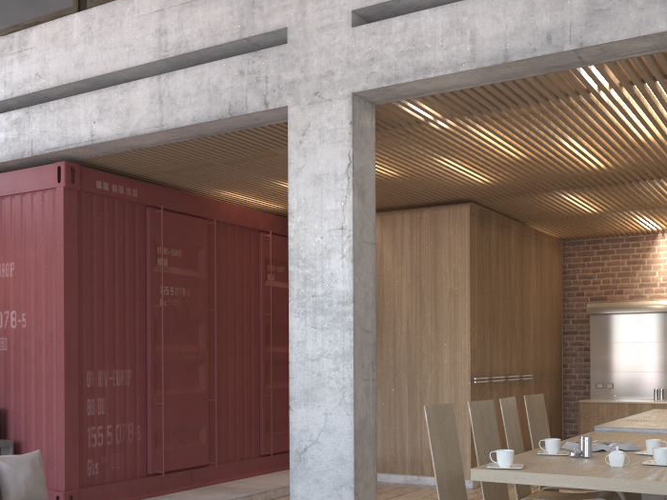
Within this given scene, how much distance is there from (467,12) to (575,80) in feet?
2.80

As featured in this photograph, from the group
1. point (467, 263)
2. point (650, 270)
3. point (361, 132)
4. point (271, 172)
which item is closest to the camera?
point (361, 132)

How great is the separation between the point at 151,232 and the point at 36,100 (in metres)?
1.56

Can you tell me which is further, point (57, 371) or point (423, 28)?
point (57, 371)

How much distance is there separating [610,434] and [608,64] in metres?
2.64

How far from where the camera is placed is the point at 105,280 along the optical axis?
7.74 m

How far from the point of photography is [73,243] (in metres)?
7.43

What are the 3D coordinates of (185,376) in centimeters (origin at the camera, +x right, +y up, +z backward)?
(-154, -131, -855)

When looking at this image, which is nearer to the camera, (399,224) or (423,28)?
(423,28)

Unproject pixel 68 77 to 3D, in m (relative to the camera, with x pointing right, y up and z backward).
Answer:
(-2.26, 1.45, -7.34)

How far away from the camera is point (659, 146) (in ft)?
24.7

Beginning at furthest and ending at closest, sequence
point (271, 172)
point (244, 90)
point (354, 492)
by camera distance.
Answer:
point (271, 172) → point (244, 90) → point (354, 492)

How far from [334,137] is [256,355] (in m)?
4.38

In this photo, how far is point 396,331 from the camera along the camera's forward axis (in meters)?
9.80

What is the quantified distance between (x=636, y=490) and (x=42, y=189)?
5.71 m

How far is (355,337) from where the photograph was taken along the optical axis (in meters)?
5.66

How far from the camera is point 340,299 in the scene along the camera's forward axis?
18.7 ft

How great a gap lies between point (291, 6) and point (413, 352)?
4.69 metres

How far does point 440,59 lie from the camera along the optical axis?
218 inches

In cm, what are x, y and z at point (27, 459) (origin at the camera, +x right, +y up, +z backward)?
(-204, -139, -542)

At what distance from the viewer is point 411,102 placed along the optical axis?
6070 mm

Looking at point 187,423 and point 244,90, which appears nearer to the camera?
point 244,90

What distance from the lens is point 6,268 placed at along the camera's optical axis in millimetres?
7725
